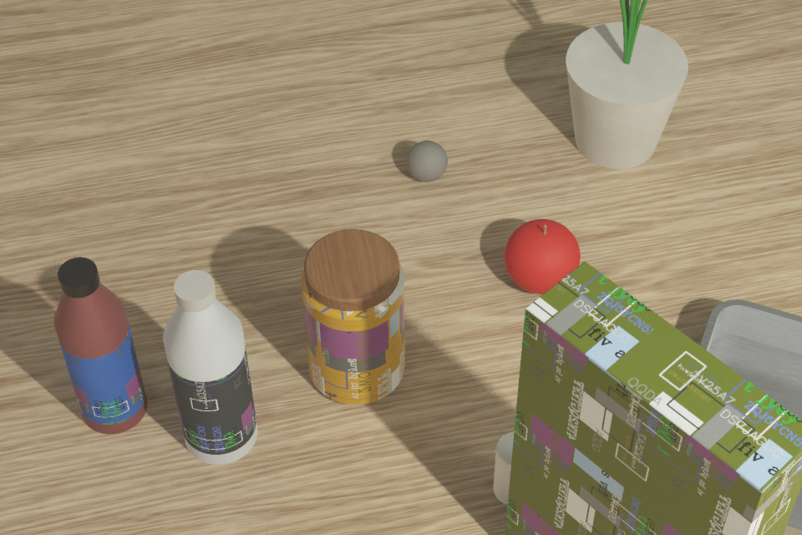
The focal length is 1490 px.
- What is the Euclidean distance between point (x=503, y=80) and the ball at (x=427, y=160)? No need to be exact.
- 17 cm.
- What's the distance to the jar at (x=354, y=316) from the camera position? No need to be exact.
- 118 cm.
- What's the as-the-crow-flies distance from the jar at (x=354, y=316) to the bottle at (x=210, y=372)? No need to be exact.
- 12 cm.
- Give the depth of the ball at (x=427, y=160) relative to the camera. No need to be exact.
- 141 cm.
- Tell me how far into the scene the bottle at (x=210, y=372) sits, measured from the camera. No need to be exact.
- 114 cm.
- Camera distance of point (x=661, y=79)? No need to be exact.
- 138 cm.
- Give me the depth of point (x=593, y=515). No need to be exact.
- 103 cm.
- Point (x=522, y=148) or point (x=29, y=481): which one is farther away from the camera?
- Point (x=522, y=148).
